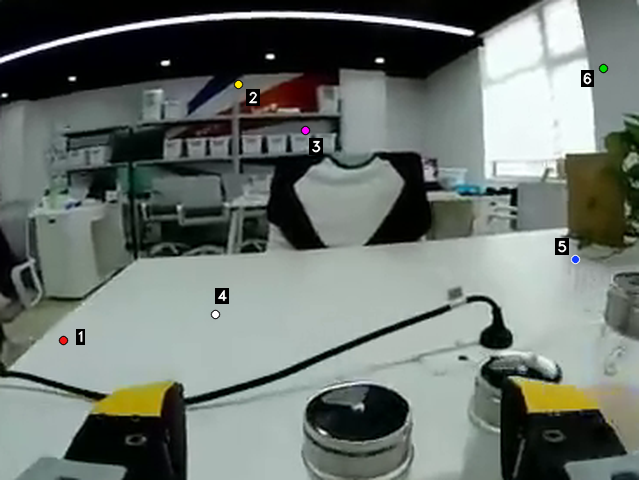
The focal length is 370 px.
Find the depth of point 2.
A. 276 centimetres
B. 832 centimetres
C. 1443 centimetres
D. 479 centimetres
D
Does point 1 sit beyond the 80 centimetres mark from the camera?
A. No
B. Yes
A
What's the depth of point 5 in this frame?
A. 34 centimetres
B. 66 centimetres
B
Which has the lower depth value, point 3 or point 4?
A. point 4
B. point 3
A
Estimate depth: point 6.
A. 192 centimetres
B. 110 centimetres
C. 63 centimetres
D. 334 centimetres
A
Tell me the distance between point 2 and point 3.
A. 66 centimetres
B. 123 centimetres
B
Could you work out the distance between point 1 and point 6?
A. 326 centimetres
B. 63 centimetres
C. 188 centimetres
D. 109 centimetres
A
